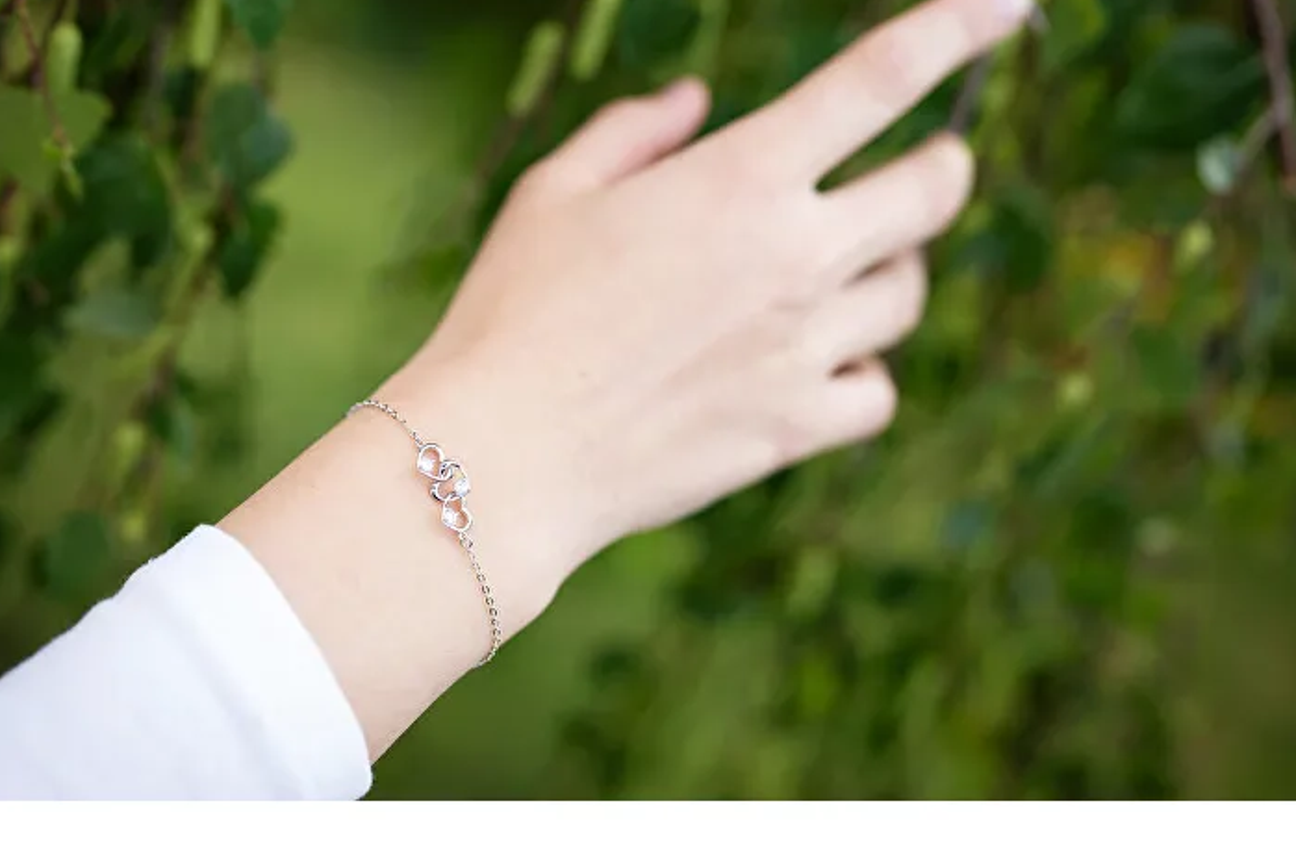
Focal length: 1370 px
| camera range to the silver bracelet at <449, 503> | 30.2 centimeters |
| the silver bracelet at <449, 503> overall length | 6.0 centimeters |
